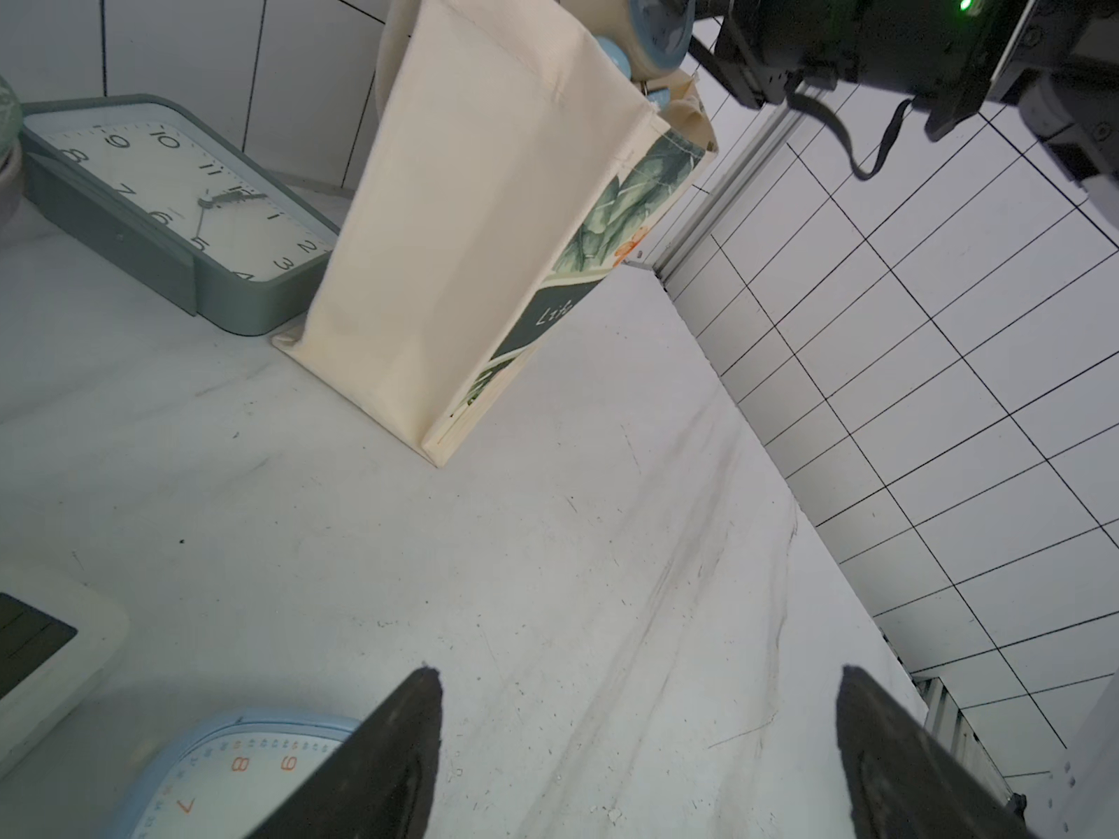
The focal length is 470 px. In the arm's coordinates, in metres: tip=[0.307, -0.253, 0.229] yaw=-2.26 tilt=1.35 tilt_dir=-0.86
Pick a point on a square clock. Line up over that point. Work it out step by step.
Square clock: pixel (136, 176)
Spot straight below the gripper: (339, 837)
Gap right in the image ≈ -0.236 m
Gap up in the image ≈ 0.260 m
Image right, in the arm's axes = (cos(yaw), sin(yaw)) = (cos(-2.26), sin(-2.26)) = (-0.636, -0.772)
Image up, in the arm's axes = (-sin(yaw), cos(yaw)) = (0.772, -0.636)
Move = gap right × image right + gap up × image up = -0.236 × (-0.636, -0.772) + 0.260 × (0.772, -0.636) = (0.351, 0.017) m
New position = tip + move = (0.307, -0.253) + (0.351, 0.017) = (0.658, -0.236) m
Length of the move = √(0.351² + 0.017²) = 0.351 m
Lined up already (within 0.02 m)? 0.351 ≥ 0.02, so no
